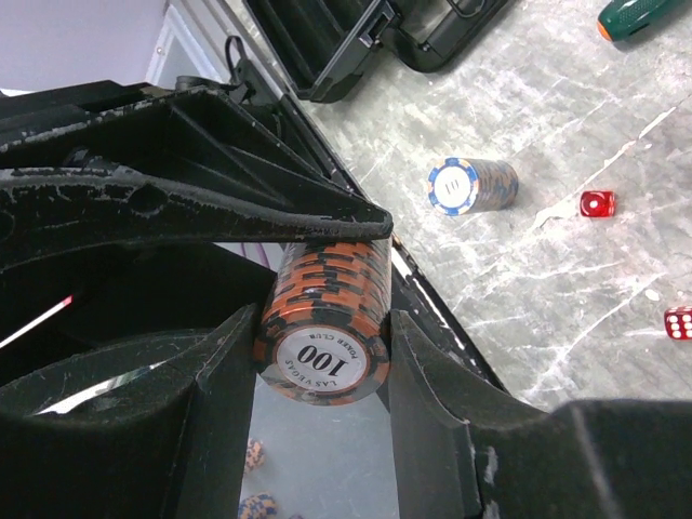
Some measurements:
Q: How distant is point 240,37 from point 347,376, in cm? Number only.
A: 54
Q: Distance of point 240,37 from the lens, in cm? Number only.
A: 56
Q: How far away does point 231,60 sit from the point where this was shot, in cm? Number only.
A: 56
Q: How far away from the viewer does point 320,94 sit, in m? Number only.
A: 0.43
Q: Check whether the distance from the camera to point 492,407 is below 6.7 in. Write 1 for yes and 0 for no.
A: 1
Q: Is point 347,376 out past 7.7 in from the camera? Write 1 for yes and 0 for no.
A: 0
